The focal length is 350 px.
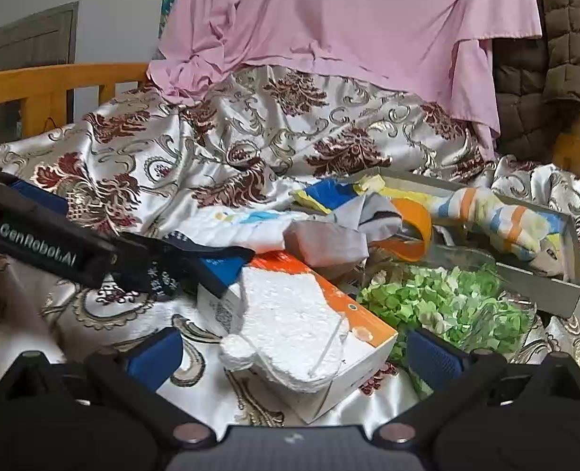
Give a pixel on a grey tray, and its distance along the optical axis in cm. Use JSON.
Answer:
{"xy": [547, 296], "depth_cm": 26.1}

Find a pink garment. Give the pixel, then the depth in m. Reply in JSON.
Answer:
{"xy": [353, 8], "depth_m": 0.967}

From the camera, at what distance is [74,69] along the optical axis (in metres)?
0.586

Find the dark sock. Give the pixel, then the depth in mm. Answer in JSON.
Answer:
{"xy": [178, 270], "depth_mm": 260}

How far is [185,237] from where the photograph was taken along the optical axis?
276 mm

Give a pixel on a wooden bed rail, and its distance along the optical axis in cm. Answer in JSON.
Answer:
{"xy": [31, 83], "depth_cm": 47.5}

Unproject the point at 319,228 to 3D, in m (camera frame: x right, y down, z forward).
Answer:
(0.022, -0.006, 0.270)

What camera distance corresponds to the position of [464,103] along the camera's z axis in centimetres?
76.8

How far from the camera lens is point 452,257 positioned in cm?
29.5

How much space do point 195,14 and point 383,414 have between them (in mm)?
1312

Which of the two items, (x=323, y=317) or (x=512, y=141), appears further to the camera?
(x=512, y=141)

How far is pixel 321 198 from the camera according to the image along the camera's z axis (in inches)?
19.02

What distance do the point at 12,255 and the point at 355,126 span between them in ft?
2.208

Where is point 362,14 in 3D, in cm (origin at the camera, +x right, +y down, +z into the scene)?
(23.3, -72.9, 97.5)

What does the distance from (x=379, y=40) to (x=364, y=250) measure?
1.022 m

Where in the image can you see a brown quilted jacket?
(575,60)

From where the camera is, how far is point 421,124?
2.351ft

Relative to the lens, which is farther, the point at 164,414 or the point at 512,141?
the point at 512,141

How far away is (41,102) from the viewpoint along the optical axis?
52.1cm

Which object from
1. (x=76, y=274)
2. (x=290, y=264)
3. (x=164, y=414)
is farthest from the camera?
(x=290, y=264)

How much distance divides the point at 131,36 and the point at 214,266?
1421 mm

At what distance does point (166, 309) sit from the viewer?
245 millimetres

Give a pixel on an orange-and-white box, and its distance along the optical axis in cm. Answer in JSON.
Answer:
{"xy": [362, 344], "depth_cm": 20.9}
